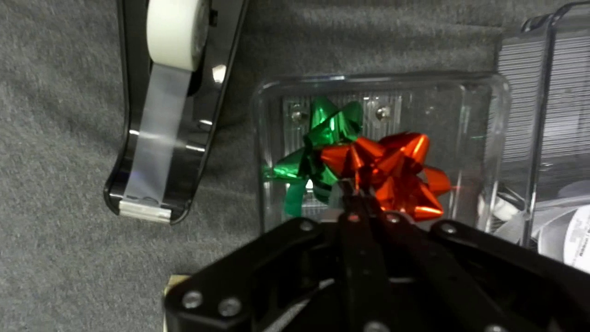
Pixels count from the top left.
depth of the shiny bow at (401, 162) relative to the surface at (365, 259), how much more 7 cm behind.
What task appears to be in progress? Handling gift bows in a container.
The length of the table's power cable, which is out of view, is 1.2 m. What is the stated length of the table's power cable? 1.2 m
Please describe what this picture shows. A black robotic gripper is positioned over a clear plastic container holding shiny gift bows, with a tape dispenser beside it on a grey cloth surface.
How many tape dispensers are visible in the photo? There is one tape dispenser.
Measure the green bow at (334, 124) to the shiny bow at (401, 162), straight line. I'd say 4 cm.
